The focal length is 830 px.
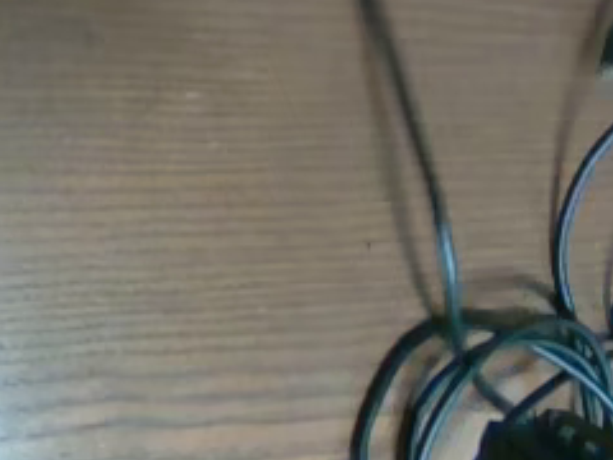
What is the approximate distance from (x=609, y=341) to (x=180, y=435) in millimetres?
204

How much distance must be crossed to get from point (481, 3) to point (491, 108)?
4.0 cm

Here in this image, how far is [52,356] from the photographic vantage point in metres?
0.24

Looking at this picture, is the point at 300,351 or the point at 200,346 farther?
the point at 300,351

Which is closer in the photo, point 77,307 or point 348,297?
point 77,307

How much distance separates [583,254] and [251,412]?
0.17m

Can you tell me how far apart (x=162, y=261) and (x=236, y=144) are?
0.151 ft

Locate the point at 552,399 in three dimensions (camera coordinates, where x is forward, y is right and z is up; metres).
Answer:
(0.372, 0.095, -0.068)

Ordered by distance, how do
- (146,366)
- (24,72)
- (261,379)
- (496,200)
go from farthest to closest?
(496,200) → (261,379) → (146,366) → (24,72)

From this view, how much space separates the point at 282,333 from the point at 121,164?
8.3 centimetres

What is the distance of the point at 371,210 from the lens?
309 millimetres

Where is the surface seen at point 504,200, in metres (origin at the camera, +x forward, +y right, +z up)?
(0.346, 0.073, 0.012)

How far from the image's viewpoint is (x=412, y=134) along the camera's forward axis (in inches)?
12.46

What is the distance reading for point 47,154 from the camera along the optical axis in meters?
0.23

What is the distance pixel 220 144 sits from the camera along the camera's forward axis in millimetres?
270

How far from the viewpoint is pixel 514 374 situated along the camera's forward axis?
0.36 meters

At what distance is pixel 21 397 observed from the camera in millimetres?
237

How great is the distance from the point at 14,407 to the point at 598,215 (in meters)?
0.25

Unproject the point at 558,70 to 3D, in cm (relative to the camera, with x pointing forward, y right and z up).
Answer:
(35.8, 9.7, 6.4)

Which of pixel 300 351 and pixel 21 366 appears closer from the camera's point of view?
pixel 21 366

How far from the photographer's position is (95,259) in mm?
247

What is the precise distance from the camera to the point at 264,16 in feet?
0.90

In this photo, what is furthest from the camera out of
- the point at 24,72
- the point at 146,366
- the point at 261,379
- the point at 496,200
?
the point at 496,200
